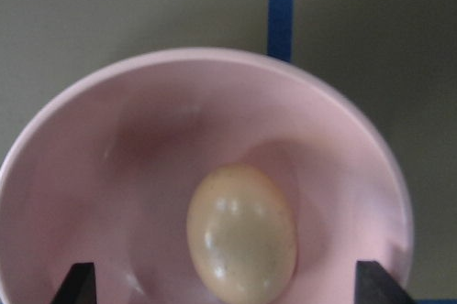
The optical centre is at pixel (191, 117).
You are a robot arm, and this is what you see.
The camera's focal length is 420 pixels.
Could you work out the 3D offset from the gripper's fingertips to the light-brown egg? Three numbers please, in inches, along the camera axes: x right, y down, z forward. (0.3, -0.6, -0.1)
